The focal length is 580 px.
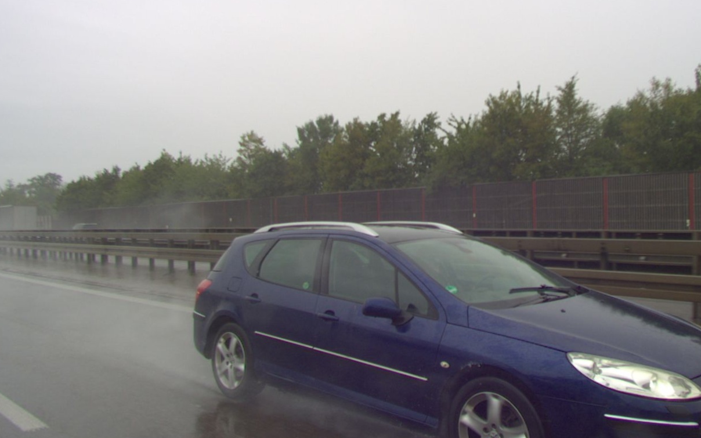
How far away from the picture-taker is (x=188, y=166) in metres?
67.7

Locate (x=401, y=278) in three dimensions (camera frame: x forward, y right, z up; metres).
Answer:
(5.85, 0.52, -0.59)

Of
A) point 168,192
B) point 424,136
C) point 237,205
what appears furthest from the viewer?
point 168,192

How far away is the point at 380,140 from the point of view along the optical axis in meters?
43.3

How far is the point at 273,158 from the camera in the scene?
50.5 meters

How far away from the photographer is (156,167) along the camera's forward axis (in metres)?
68.7

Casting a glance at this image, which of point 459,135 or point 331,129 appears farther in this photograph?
point 331,129

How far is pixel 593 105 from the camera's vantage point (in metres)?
30.2

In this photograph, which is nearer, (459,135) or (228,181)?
(459,135)

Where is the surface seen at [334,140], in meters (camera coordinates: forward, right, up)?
(47.32, -1.18, 6.21)

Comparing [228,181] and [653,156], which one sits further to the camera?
[228,181]

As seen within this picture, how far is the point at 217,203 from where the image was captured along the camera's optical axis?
59435 millimetres

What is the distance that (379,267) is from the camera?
230 inches

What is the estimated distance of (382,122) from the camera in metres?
44.9

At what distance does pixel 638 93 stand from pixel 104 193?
71.3 m

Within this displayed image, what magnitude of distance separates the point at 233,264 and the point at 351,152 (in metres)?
40.5

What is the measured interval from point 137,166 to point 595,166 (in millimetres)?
59545

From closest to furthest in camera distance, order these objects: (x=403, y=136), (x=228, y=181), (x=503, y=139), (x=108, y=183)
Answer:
1. (x=503, y=139)
2. (x=403, y=136)
3. (x=228, y=181)
4. (x=108, y=183)

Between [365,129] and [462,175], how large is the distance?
13987mm

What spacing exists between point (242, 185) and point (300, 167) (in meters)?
10.0

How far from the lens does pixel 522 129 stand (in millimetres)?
33782

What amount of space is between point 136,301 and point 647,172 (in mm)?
25475

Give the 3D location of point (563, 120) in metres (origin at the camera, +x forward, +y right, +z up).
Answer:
(30.90, 11.78, 5.30)
